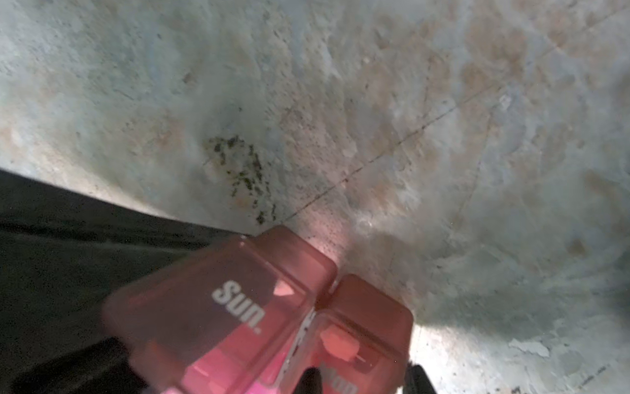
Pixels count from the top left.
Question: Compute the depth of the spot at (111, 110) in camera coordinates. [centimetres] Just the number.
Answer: 12

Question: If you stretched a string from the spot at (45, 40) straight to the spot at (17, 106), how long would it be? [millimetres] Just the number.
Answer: 27

